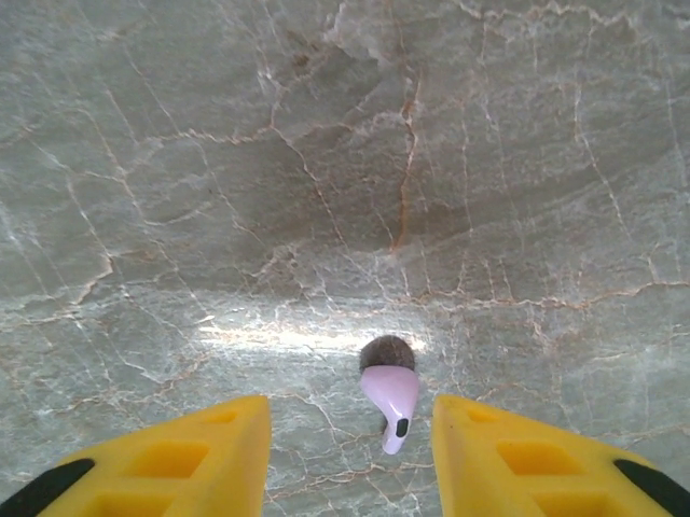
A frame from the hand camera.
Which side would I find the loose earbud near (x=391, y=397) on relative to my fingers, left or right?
Right
